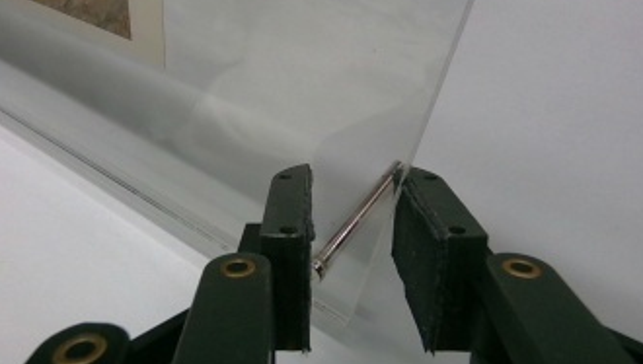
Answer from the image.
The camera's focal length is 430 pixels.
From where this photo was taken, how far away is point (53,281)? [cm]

around 14.8cm

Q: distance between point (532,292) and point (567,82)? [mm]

around 169mm

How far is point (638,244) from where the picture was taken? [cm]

around 15.2cm

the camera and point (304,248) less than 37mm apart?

no

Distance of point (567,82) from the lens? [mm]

around 197mm

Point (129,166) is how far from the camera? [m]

around 0.187m

